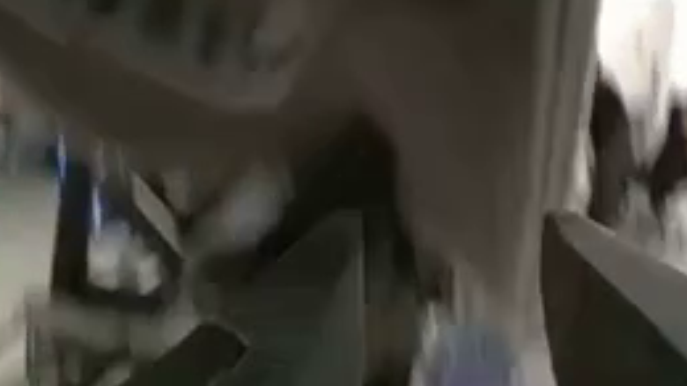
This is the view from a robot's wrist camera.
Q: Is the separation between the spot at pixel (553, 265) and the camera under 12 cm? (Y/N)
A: Y.
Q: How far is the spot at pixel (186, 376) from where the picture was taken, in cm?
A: 6.7 cm.
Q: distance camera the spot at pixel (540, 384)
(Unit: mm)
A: 1291 mm.
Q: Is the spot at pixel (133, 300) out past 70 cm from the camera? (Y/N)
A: Y.
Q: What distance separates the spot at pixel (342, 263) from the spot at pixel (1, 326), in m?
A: 4.047 m.
